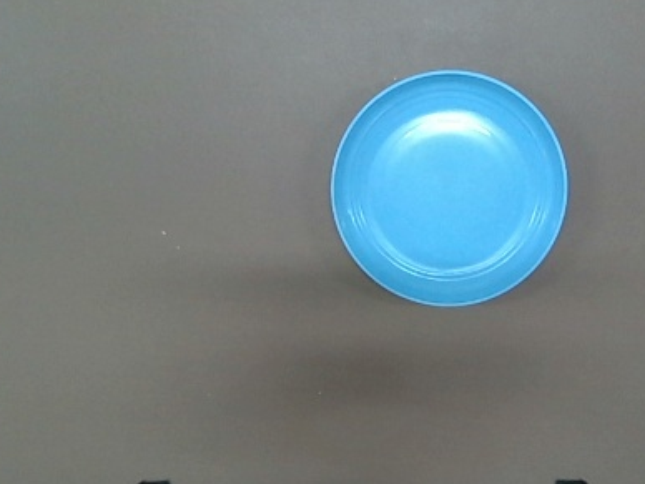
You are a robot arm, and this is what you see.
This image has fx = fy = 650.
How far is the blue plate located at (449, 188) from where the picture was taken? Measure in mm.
Approx. 546 mm.
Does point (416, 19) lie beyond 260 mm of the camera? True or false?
True.
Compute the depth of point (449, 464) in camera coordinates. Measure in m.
Approx. 0.594 m.
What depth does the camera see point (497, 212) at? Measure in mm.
Approx. 543 mm.
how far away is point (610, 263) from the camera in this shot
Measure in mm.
Approx. 544 mm.
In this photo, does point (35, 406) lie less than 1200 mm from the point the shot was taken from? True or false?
True.
